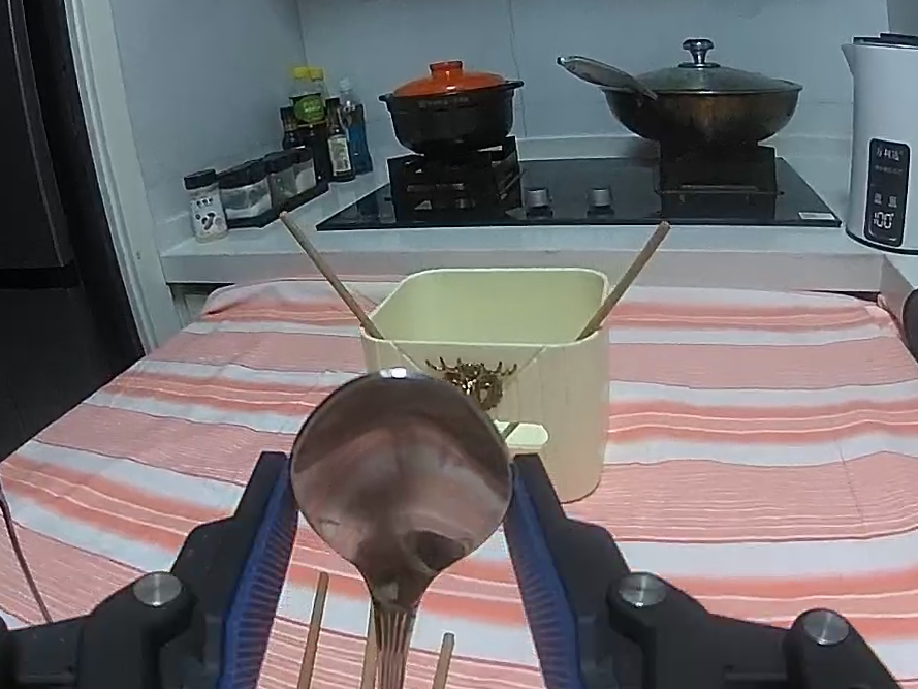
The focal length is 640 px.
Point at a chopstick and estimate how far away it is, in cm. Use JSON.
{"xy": [313, 635], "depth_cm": 33.3}
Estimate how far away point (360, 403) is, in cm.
11.2
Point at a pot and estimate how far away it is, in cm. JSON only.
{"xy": [445, 114], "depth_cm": 97.3}
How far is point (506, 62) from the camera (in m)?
1.224
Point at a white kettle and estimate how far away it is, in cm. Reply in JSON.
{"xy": [904, 175], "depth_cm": 52.3}
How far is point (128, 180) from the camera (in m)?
0.913
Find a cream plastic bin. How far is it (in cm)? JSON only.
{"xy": [537, 305], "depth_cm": 49.4}
